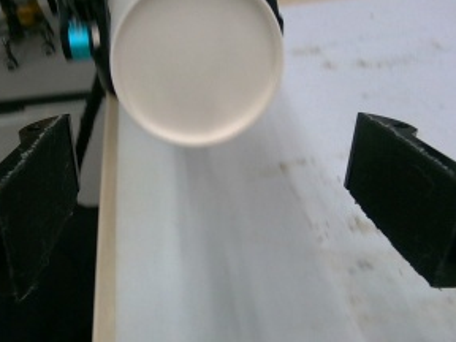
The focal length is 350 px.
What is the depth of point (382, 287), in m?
0.21
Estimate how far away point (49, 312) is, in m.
0.36
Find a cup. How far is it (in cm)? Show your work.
Position in the image: (198, 43)
Opposite edges: (110, 53), (282, 53)
Size in the image = 282 - 110 = 172 px
Physical size: about 5.8 cm
Distance = focal length * physical size / size in the image = 350 * 5.8 / 172 = 11.8 cm
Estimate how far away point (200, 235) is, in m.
0.25
